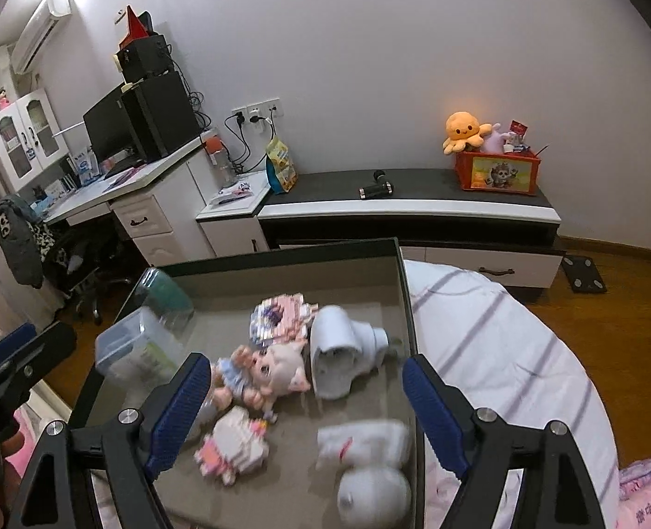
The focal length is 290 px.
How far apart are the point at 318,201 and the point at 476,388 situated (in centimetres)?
97.1

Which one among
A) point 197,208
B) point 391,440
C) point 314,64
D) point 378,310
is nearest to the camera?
point 391,440

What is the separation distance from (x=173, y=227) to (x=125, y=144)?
0.716m

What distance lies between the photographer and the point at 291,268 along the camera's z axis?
0.270m

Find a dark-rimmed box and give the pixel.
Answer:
(401, 290)

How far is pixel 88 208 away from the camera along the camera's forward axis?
3.335ft

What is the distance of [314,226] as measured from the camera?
1094 mm

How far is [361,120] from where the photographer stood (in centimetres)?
109.9

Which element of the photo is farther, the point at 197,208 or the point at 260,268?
the point at 197,208

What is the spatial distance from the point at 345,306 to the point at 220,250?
1.117 meters

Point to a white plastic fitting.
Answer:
[340, 349]

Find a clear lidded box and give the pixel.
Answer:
(137,349)

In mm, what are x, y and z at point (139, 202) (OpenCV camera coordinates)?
(-724, -258, 935)

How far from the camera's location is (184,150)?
41.55 inches

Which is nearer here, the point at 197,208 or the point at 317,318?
the point at 317,318

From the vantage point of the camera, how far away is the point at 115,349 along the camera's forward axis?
15.6 cm

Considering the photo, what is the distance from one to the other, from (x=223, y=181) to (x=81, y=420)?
1.290m

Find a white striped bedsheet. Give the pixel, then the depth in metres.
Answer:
(496, 336), 0.208 metres

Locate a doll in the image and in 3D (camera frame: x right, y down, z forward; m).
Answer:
(263,371), at (-0.043, 0.075, 0.190)

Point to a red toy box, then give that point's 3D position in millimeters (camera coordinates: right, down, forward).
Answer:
(499,171), at (647, -352, 881)

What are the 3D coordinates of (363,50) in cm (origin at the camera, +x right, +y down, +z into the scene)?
(16.6, -84.1, 88.9)

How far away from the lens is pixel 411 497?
10.6 cm

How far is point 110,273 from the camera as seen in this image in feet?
5.268
